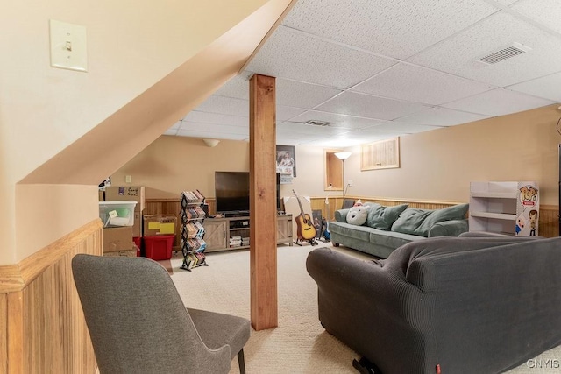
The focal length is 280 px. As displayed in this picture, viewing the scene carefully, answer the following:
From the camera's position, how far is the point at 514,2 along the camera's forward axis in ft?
4.67

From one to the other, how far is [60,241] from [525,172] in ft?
15.0

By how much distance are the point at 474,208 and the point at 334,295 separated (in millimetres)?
2960

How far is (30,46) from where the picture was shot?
2.41 feet

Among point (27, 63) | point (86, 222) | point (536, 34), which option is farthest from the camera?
point (536, 34)

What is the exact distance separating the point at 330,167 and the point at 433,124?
2.99m

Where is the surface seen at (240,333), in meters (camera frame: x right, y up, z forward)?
(-0.19, -0.71, 1.37)

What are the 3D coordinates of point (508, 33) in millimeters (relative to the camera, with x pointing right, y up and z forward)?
(1380, 927, 1706)

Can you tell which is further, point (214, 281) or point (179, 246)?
point (179, 246)

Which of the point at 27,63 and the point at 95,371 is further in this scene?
the point at 95,371

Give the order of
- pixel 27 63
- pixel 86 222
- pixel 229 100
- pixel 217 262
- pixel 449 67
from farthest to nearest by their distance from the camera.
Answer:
pixel 217 262
pixel 229 100
pixel 449 67
pixel 86 222
pixel 27 63

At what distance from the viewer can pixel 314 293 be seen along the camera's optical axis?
3031 mm

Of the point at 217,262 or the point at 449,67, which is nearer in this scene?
the point at 449,67

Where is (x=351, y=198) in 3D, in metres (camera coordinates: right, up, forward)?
(1.62, -0.26, 6.39)

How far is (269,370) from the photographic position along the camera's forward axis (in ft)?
5.80

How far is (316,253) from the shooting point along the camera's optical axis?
2018 mm

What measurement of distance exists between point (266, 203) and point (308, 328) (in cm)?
106

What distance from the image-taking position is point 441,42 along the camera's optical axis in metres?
1.82

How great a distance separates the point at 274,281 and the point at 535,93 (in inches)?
123

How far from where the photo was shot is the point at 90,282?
92 cm

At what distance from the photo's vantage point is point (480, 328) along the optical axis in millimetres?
1529

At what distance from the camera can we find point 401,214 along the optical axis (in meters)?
4.58

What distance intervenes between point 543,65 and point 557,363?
2089 mm
